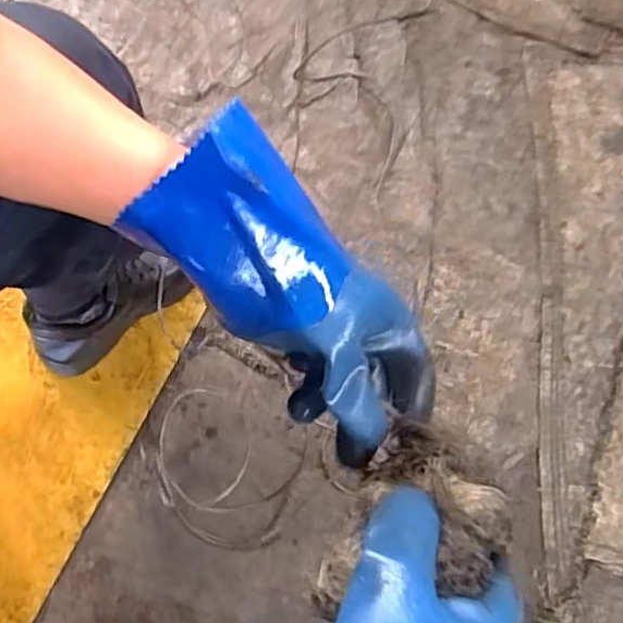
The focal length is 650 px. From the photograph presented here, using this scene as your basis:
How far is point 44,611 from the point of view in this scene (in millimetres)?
722

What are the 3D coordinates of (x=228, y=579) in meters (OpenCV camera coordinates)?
(-0.100, 0.317, 0.755)

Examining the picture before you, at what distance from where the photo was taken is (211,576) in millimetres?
755

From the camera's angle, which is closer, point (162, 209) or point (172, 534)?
point (162, 209)

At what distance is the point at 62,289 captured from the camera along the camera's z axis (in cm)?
63.7

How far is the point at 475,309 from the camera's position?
85.8cm

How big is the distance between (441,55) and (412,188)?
216 mm

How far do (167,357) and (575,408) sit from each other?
1.682 ft

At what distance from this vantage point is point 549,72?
954 millimetres

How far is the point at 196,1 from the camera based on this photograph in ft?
3.12

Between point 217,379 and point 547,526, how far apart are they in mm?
434

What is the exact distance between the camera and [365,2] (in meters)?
0.97

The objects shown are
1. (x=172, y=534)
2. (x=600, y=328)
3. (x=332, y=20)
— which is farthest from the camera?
(x=332, y=20)

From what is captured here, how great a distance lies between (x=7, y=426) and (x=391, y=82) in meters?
0.69

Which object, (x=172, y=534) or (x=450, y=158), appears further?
(x=450, y=158)

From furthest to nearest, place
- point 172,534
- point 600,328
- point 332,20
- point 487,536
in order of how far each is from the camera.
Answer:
point 332,20
point 600,328
point 172,534
point 487,536

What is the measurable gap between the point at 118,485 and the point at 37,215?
0.45 meters

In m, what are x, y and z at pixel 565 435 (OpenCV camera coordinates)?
(0.310, 0.153, 0.818)

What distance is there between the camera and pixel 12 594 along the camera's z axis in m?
0.72

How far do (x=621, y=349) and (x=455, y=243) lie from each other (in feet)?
0.81

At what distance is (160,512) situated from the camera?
76.4 cm

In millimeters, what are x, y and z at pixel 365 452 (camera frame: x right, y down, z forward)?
(31, 85, 390)

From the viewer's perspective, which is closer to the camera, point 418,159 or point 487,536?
point 487,536
